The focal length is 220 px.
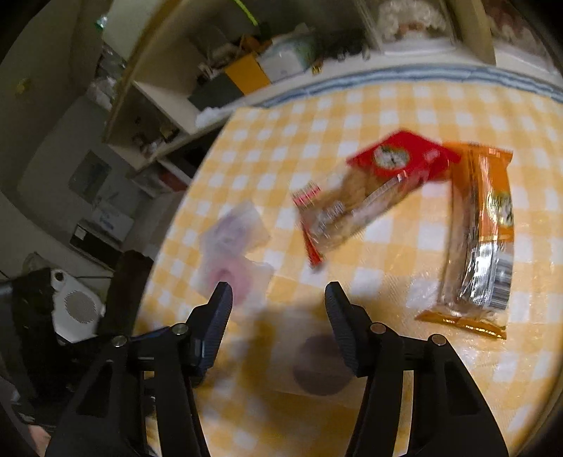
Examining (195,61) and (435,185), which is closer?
(435,185)

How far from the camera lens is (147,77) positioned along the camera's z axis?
37.6 centimetres

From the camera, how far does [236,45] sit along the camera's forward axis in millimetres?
362

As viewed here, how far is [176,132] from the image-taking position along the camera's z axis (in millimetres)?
649

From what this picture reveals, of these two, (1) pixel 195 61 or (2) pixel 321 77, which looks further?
(1) pixel 195 61

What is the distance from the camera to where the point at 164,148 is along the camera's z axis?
659 millimetres

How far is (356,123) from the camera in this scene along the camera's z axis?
17.8 cm

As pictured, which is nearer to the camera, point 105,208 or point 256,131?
point 256,131

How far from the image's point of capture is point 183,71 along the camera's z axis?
44.2cm

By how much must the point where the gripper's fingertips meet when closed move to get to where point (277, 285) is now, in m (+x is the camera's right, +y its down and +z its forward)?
(-0.001, 0.004, 0.029)

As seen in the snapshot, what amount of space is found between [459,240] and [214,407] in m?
0.214

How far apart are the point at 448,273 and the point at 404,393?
7.3cm

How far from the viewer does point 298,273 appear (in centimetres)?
15.3

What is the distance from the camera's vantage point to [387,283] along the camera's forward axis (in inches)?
4.58

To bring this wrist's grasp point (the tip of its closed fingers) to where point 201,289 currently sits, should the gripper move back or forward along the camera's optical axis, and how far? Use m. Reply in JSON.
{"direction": "forward", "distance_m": 0.064}

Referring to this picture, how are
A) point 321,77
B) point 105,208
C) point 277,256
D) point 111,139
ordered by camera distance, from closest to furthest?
point 277,256, point 321,77, point 111,139, point 105,208

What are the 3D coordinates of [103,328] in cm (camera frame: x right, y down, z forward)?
(-49.3, 27.8, 42.5)

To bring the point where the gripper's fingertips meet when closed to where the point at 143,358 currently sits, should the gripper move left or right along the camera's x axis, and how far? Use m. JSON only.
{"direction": "left", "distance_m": 0.052}

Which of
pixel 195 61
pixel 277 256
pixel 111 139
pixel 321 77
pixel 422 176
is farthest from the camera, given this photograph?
pixel 111 139

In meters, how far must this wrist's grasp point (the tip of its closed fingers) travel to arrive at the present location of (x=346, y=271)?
0.045

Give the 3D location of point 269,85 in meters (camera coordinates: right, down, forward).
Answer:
(-0.015, -0.290, 0.367)

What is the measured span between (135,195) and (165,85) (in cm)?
127.0

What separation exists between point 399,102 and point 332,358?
220 millimetres

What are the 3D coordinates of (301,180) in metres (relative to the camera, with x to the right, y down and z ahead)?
(0.022, -0.044, 0.187)

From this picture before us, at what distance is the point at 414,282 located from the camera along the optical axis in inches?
4.21

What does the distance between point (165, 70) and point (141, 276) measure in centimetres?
52.8

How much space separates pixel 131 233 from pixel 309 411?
147.5 cm
